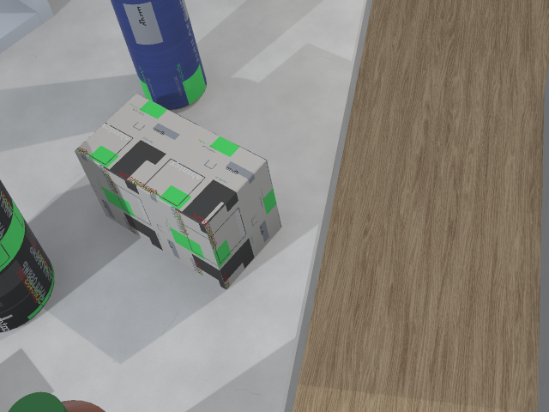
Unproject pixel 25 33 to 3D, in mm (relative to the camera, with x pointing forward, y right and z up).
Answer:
(802, -231, 160)

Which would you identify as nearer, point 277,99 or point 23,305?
point 23,305

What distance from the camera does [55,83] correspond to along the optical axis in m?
0.758

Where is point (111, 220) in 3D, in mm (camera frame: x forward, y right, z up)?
(656, -124, -11)

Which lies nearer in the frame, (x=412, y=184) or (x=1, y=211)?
(x=1, y=211)

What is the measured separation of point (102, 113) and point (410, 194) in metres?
1.118

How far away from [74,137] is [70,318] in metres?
0.173

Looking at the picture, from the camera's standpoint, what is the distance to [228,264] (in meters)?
0.590

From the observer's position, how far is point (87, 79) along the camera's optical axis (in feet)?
2.479

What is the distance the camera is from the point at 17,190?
2.257ft

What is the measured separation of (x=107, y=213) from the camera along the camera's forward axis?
2.136 feet

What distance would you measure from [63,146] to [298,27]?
0.746ft

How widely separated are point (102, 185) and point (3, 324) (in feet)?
0.382

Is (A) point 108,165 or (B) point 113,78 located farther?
(B) point 113,78

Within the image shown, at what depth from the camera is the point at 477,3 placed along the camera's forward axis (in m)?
2.080

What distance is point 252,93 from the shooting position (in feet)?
2.352

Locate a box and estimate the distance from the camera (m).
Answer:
(182, 189), 0.563 m

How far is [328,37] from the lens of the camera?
0.746 m
